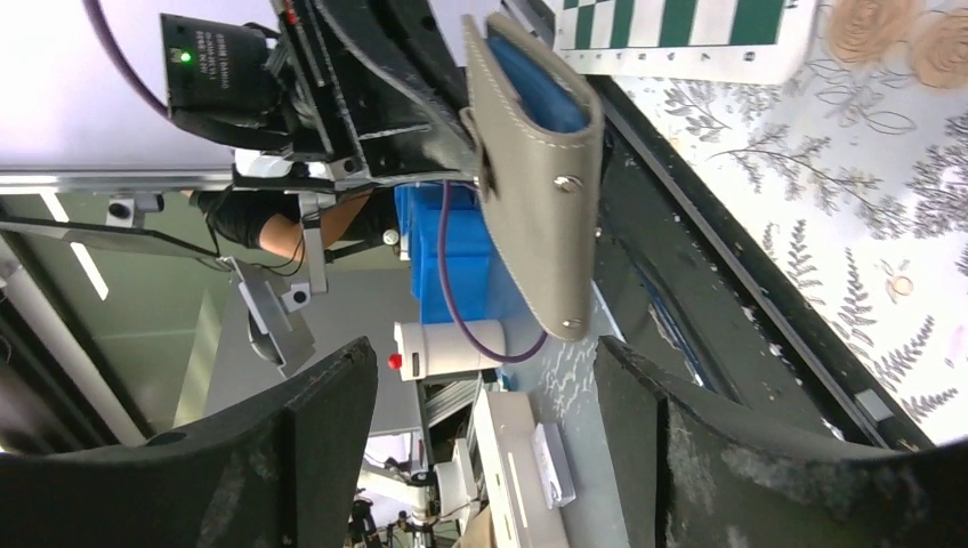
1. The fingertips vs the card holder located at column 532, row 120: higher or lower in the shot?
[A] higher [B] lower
B
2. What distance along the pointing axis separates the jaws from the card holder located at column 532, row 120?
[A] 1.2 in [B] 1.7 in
B
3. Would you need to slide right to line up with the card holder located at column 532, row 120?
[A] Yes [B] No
A
